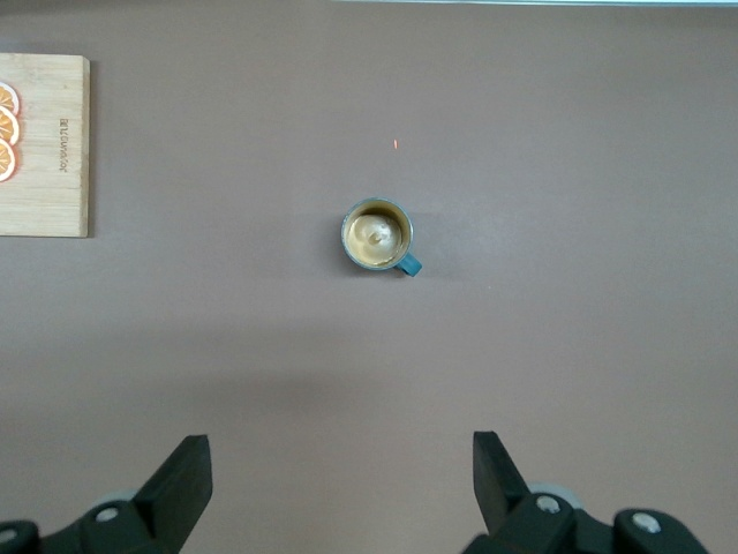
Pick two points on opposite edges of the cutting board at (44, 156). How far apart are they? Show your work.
Actual size ≈ 23.5 cm
Opposite edges: (44, 55), (44, 236)
Apparent size = 236 - 55 = 181 px
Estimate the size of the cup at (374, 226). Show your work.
Actual size ≈ 9.1 cm
Opposite edges: (368, 198), (385, 269)
Apparent size = √((385 - 368)² + (269 - 198)²) = 73 px
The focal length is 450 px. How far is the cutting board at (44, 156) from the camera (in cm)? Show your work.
Distance from the camera = focal length × actual size / apparent size = 450 × 23.5 / 181 = 58.4 cm
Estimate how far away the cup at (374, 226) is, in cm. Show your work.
Distance from the camera = focal length × actual size / apparent size = 450 × 9.1 / 73 = 56.1 cm
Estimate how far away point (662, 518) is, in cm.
9.6
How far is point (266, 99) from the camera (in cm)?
59.9
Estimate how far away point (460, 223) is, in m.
0.603
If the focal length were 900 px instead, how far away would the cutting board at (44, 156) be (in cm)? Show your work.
Distance from the camera = focal length × actual size / apparent size = 900 × 23.5 / 181 = 116.9 cm
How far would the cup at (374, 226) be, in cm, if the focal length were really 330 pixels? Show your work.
Distance from the camera = focal length × actual size / apparent size = 330 × 9.1 / 73 = 41.1 cm
